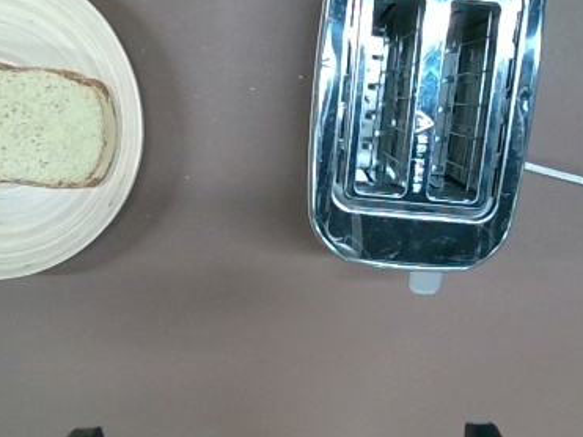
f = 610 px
is the surface at 522,159 nearer to camera compared to the surface at 329,323
(Y/N)
Y

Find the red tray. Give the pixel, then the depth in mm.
Not in the image

Does the photo show a toaster? (Y/N)
Y

